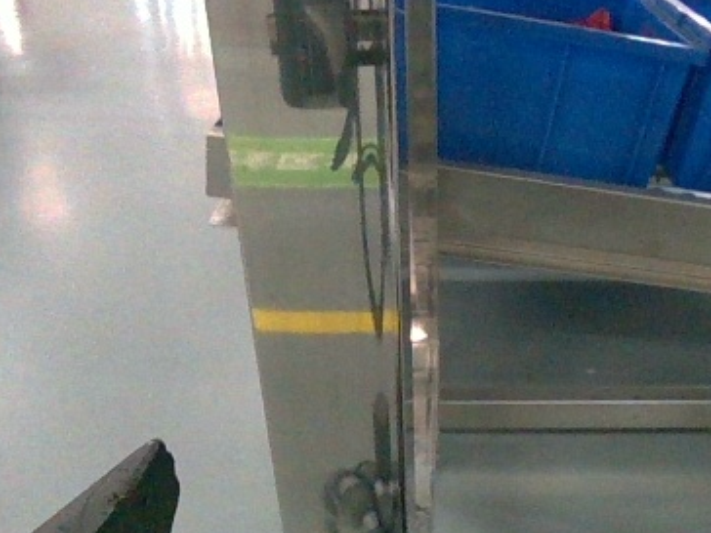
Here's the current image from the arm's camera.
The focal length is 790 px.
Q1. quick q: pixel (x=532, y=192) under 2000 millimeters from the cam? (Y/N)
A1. Y

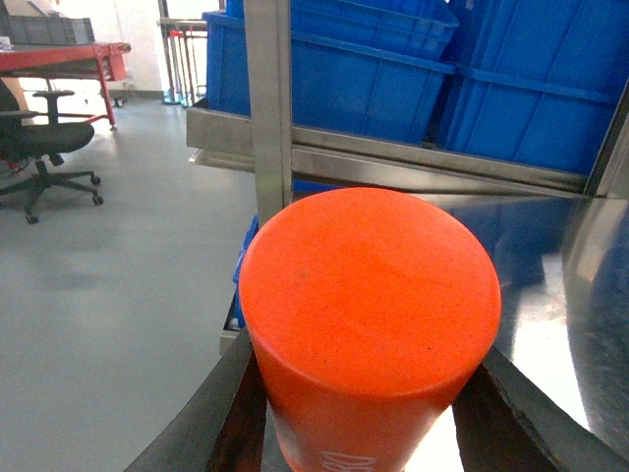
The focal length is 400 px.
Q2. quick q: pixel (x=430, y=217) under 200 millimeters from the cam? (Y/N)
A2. Y

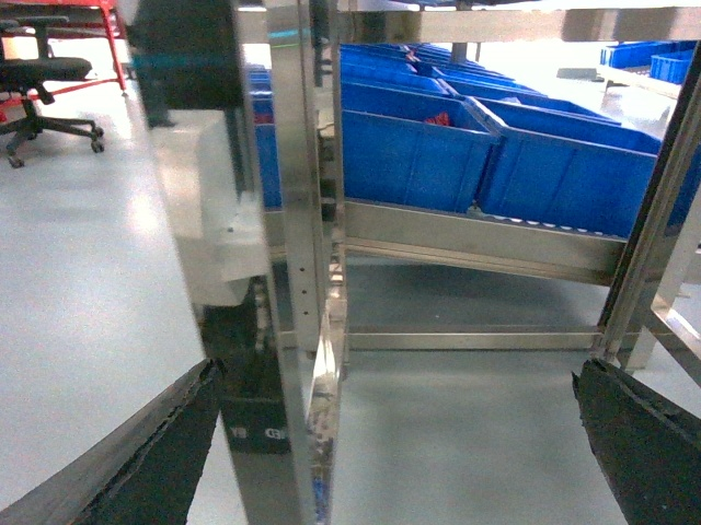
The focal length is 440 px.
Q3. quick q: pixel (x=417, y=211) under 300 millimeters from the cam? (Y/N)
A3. N

